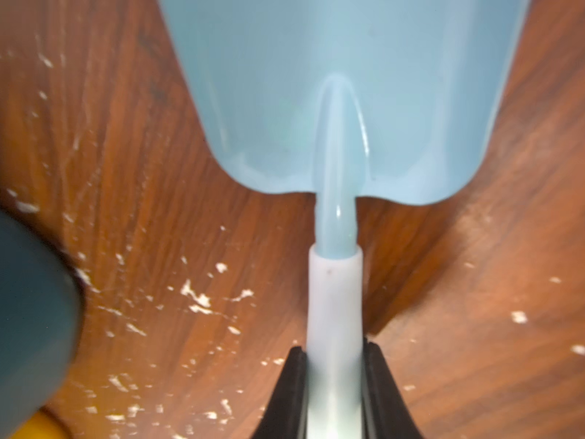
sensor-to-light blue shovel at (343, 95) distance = 6.8 cm
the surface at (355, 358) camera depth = 7.8 cm
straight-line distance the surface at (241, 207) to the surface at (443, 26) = 7.8 cm
